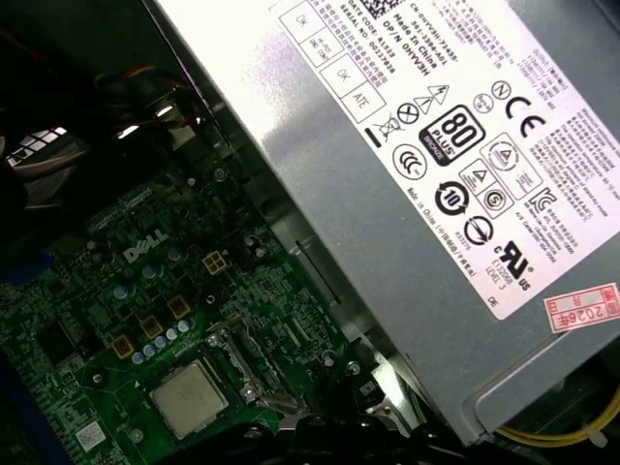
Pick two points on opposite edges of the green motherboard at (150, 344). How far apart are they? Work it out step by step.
Physical size ≈ 15.9 cm
Endpoints: (43, 413), (288, 256)
Apparent size = sqrt((288 - 43)^2 + (413 - 256)^2) = 291 px
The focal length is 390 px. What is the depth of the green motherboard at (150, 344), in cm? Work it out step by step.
Distance from the camera = focal length * physical size / apparent size = 390 * 15.9 / 291 = 21.3 cm
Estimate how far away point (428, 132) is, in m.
0.078
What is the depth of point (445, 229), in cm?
7.6
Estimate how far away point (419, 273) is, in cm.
7.6
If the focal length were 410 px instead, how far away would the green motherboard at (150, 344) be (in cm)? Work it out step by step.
Distance from the camera = focal length * physical size / apparent size = 410 * 15.9 / 291 = 22.4 cm
